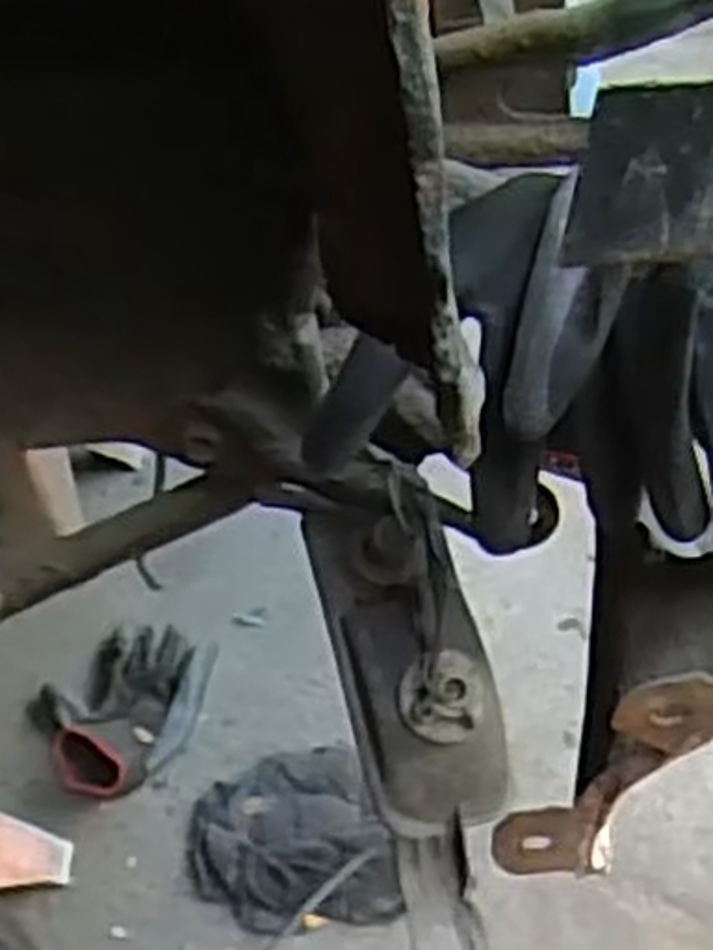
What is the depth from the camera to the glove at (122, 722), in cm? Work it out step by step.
Edge pixels: (57, 774), (215, 646)
Real span across the line of sight ≈ 16.8 cm
Span in pixels = √((215 − 57)² + (774 − 646)²) = 203 px
Focal length ≈ 1360 px
Distance from the camera = focal length × real span ÷ span in pixels = 1360 × 16.8 ÷ 203 = 112.6 cm
